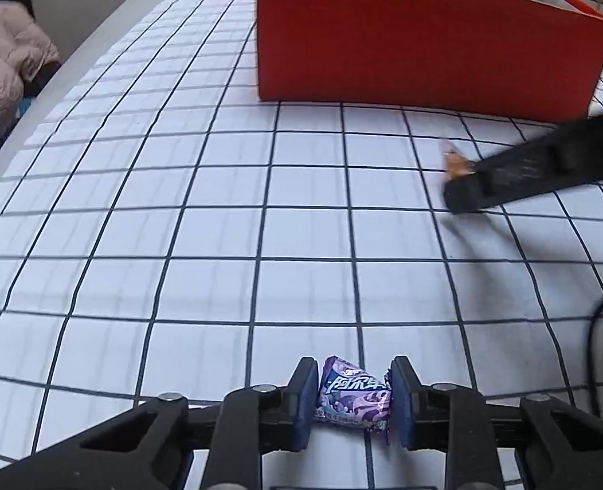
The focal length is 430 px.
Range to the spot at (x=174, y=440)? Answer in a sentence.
The estimated depth of the spot at (x=174, y=440) from the camera is 86 mm.
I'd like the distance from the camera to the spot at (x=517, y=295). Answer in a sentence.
In this image, the depth of the spot at (x=517, y=295) is roughly 196 mm.
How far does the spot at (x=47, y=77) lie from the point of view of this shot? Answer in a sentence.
The distance from the camera to the spot at (x=47, y=77) is 936 mm.
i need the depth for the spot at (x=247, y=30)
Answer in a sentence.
The depth of the spot at (x=247, y=30) is 448 mm.
